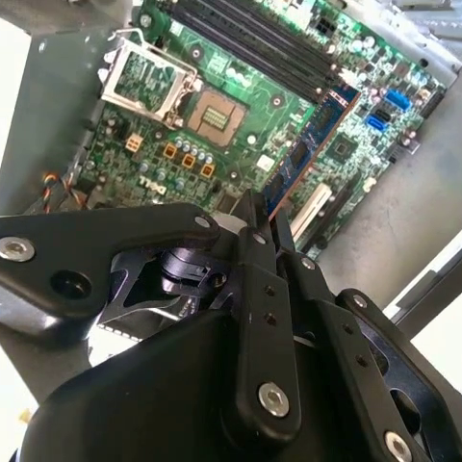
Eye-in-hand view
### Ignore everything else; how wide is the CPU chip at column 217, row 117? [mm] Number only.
39

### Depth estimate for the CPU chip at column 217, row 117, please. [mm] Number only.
325

